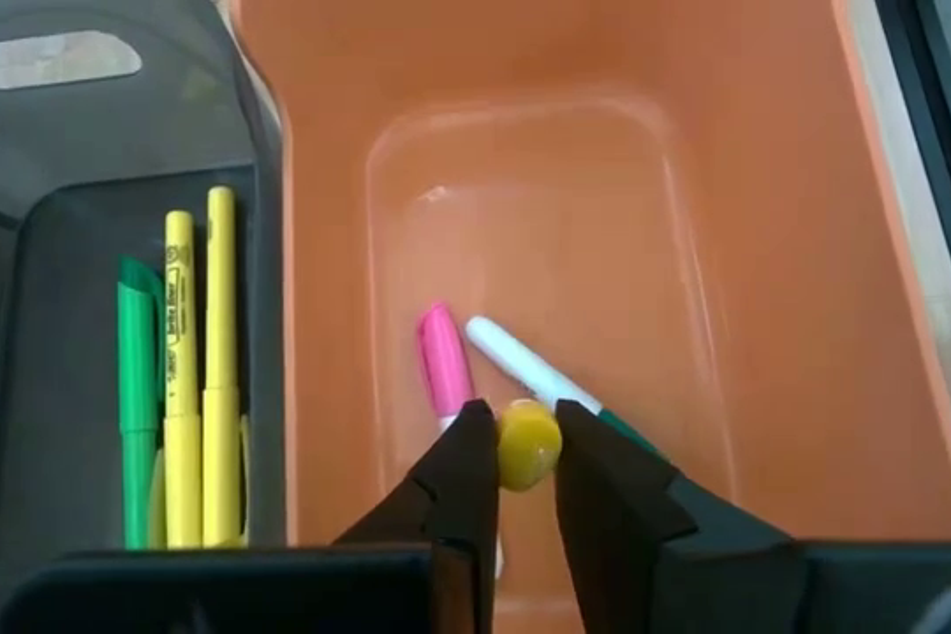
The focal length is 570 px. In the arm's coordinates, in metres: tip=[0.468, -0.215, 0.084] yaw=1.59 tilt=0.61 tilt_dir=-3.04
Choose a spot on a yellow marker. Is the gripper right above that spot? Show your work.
Yellow marker: at (529, 442)
Spot straight below the gripper: (516, 421)
Error right in the image ≈ 0.001 m
Error up in the image ≈ -0.005 m
Image right, in the arm's axes = (cos(yaw), sin(yaw)) = (cos(1.59), sin(1.59)) = (-0.019, 1.000)
Image up, in the arm's axes = (-sin(yaw), cos(yaw)) = (-1.000, -0.019)
Move = error right × image right + error up × image up = 0.001 × (-0.019, 1.000) + (-0.005) × (-1.000, -0.019) = (0.005, 0.001) m
Target = tip + move = (0.468, -0.215) + (0.005, 0.001) = (0.473, -0.214) m
Length of the move = √(0.005² + 0.001²) = 0.005 m
Lined up (within 0.02 m)? 0.005 < 0.02, so yes
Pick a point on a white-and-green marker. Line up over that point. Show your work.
White-and-green marker: at (534, 374)
Spot straight below the gripper: (516, 421)
Error right in the image ≈ 0.008 m
Error up in the image ≈ 0.022 m
Image right, in the arm's axes = (cos(yaw), sin(yaw)) = (cos(1.59), sin(1.59)) = (-0.019, 1.000)
Image up, in the arm's axes = (-sin(yaw), cos(yaw)) = (-1.000, -0.019)
Move = error right × image right + error up × image up = 0.008 × (-0.019, 1.000) + 0.022 × (-1.000, -0.019) = (-0.022, 0.008) m
Target = tip + move = (0.468, -0.215) + (-0.022, 0.008) = (0.446, -0.207) m
Length of the move = √((-0.022)² + 0.008²) = 0.023 m
Already lined up (within 0.02 m)? 0.023 ≥ 0.02, so no
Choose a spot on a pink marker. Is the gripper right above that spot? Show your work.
Pink marker: at (444, 360)
Spot straight below the gripper: (516, 421)
Error right in the image ≈ -0.021 m
Error up in the image ≈ 0.027 m
Image right, in the arm's axes = (cos(yaw), sin(yaw)) = (cos(1.59), sin(1.59)) = (-0.019, 1.000)
Image up, in the arm's axes = (-sin(yaw), cos(yaw)) = (-1.000, -0.019)
Move = error right × image right + error up × image up = -0.021 × (-0.019, 1.000) + 0.027 × (-1.000, -0.019) = (-0.027, -0.022) m
Target = tip + move = (0.468, -0.215) + (-0.027, -0.022) = (0.441, -0.237) m
Length of the move = √((-0.027)² + (-0.022)²) = 0.035 m
Lined up (within 0.02 m)? 0.035 ≥ 0.02, so no
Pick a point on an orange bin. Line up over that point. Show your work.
Orange bin: at (777, 266)
Spot straight below the gripper: (516, 421)
Error right in the image ≈ 0.074 m
Error up in the image ≈ 0.046 m
Image right, in the arm's axes = (cos(yaw), sin(yaw)) = (cos(1.59), sin(1.59)) = (-0.019, 1.000)
Image up, in the arm's axes = (-sin(yaw), cos(yaw)) = (-1.000, -0.019)
Move = error right × image right + error up × image up = 0.074 × (-0.019, 1.000) + 0.046 × (-1.000, -0.019) = (-0.047, 0.073) m
Target = tip + move = (0.468, -0.215) + (-0.047, 0.073) = (0.421, -0.142) m
Length of the move = √((-0.047)² + 0.073²) = 0.087 m
Already lined up (within 0.02 m)? 0.087 ≥ 0.02, so no
